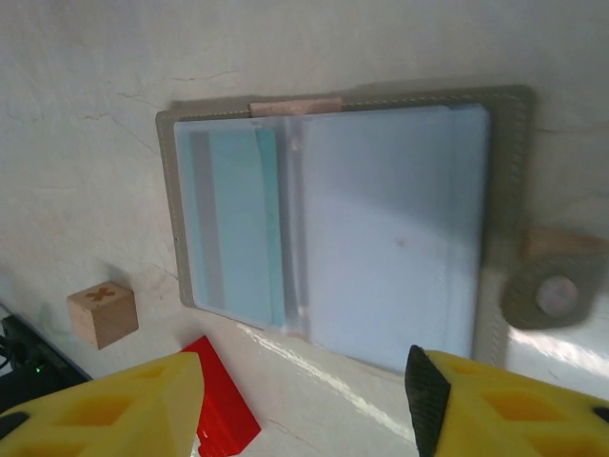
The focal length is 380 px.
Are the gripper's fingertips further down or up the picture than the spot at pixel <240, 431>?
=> up
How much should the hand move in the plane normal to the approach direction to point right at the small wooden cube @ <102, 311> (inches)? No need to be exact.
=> 5 left, then 3 down
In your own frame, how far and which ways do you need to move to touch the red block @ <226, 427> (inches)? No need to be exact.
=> 2 left, then 4 down, then 3 forward
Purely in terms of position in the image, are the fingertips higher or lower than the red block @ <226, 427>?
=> higher
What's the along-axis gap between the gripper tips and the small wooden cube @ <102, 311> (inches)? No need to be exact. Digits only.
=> 5
